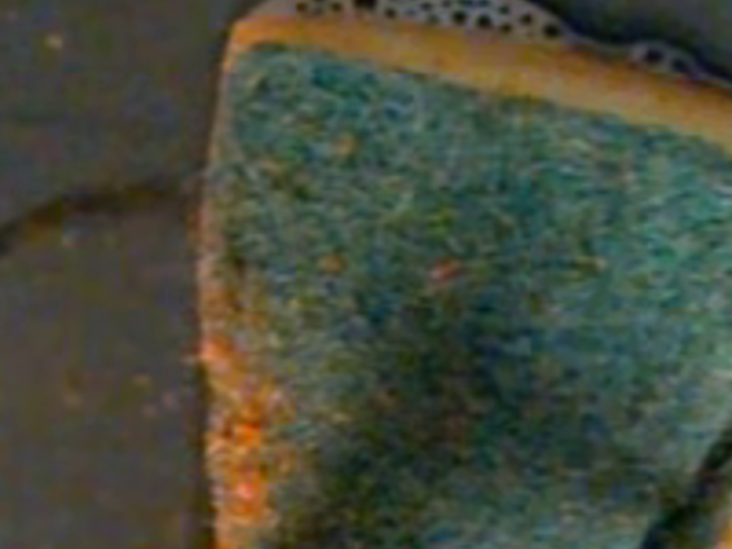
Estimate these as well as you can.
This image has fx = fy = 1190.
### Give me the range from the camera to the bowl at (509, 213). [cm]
I don't see any bowl in this image.

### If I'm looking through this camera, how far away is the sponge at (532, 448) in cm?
8.9 cm

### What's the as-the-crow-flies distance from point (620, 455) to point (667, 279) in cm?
1.4 cm

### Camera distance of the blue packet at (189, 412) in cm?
This photo doesn't show any blue packet.

